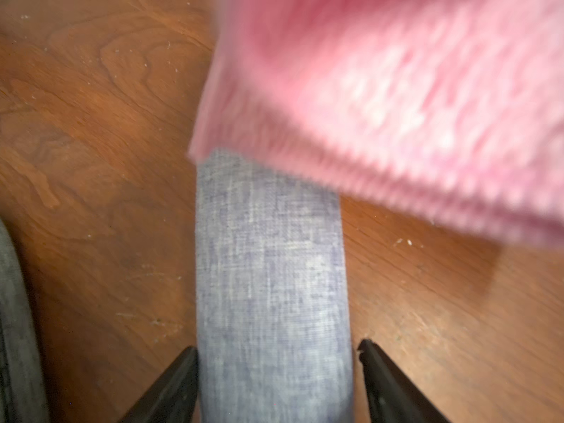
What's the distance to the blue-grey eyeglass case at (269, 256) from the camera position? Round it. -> 8 centimetres
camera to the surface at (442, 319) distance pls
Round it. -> 11 centimetres
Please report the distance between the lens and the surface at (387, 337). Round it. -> 11 centimetres
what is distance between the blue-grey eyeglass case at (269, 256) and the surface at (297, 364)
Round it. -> 3 centimetres
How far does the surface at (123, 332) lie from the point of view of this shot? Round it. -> 11 centimetres
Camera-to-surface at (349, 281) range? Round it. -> 11 centimetres
